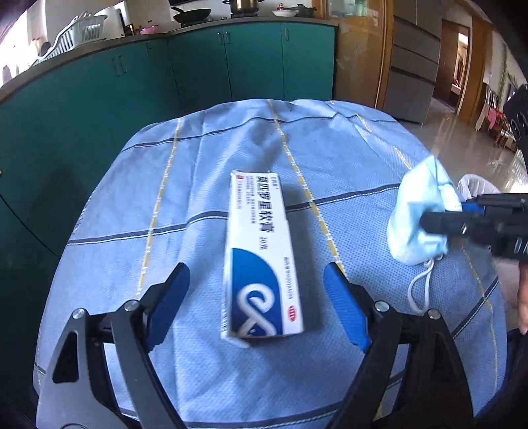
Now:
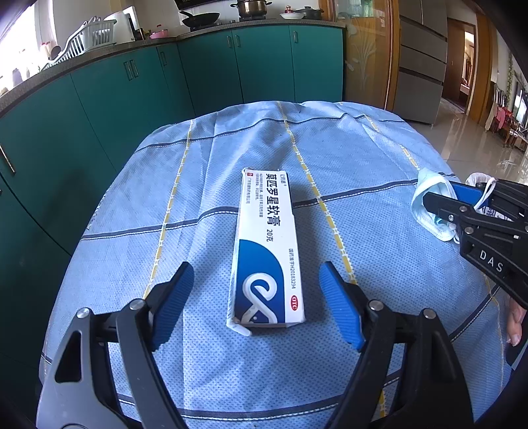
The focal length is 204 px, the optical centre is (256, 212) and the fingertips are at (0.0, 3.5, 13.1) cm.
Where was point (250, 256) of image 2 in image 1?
[244, 266]
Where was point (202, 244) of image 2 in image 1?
[191, 251]
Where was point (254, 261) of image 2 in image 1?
[249, 271]
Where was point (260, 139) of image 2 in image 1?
[250, 138]
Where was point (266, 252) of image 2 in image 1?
[261, 261]
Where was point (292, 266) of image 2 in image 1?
[288, 275]
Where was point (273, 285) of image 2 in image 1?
[270, 296]
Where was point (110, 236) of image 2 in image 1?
[96, 241]
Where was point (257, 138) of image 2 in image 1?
[246, 137]
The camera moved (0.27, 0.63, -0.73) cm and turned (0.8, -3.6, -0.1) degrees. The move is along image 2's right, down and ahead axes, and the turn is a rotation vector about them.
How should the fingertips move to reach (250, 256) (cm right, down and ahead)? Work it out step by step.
In image 1: (244, 266)
Lens distortion: small
With the camera's turn undone = (244, 266) rotated by (-0.8, 3.6, 0.1) degrees = (257, 269)
Parallax in y = 269 - 256 = 13 px
Pixels from centre = 269 - 212 = 57 px
Depth = (focal length × move down - pixels from centre × move ahead) / parallax = (204 × 0.63 - 57 × (-0.73)) / 13 = (128.52 - (-41.61)) / 13 = 170.13 / 13 = 13.1 cm
Right of the camera = (x - centre x) × depth / focal length = (250 - 256) × 13.1 / 204 = -0.4 cm
Down from the camera = (y - centre y) × depth / focal length = (256 - 212) × 13.1 / 204 = 2.8 cm
From the fingertips = (right, down, depth) - fingertips = (-0.4, 2.8, 13.1) - (0.0, 3.5, 13.1) = (-0.4, -0.7, 0.0) cm
Between the fingers? yes
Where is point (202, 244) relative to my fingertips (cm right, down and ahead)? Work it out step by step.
In image 1: (191, 251)
Lens distortion: small
With the camera's turn undone = (191, 251) rotated by (-0.8, 3.6, 0.1) degrees = (205, 253)
Parallax in y = 253 - 244 = 9 px, too small to triangulate
Estimated depth ≈ 15.7 cm
Right of the camera = (x - centre x) × depth / focal length = (202 - 256) × 15.7 / 204 = -4.2 cm
Down from the camera = (y - centre y) × depth / focal length = (244 - 212) × 15.7 / 204 = 2.5 cm
From the fingertips = (right, down, depth) - fingertips = (-4.2, 2.5, 15.7) - (0.0, 3.5, 13.1) = (-4.2, -1.0, 2.6) cm
Between the fingers? no
